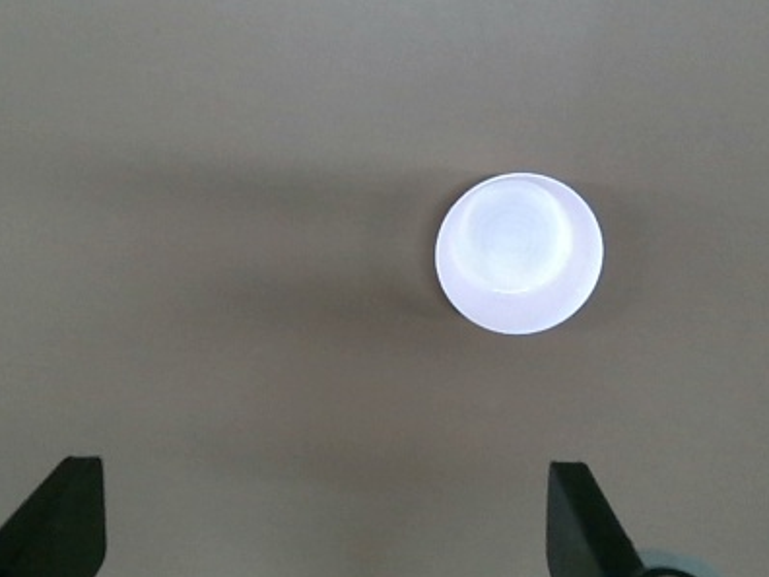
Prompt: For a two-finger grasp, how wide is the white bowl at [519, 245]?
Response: 12.6 cm, roughly.

